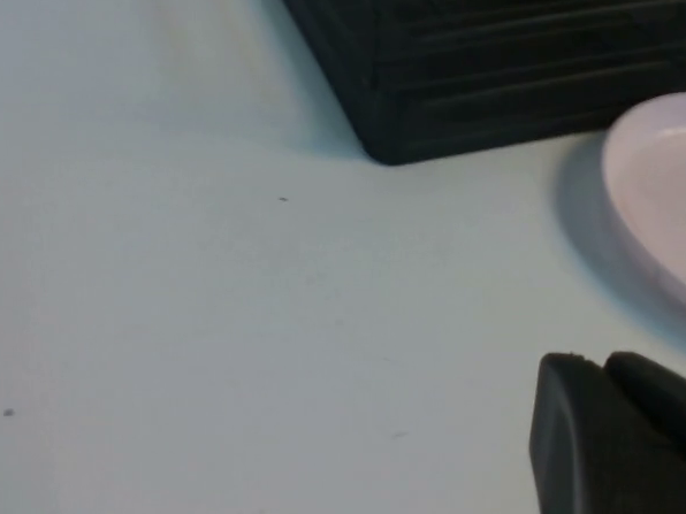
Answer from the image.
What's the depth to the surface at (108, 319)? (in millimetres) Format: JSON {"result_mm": 344}
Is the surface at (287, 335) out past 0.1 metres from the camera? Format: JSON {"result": true}
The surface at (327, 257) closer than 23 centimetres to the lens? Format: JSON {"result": false}
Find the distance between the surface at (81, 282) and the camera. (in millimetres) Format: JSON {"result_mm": 358}
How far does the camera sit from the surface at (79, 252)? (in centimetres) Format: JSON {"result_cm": 37.0}
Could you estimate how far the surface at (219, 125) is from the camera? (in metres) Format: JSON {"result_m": 0.443}
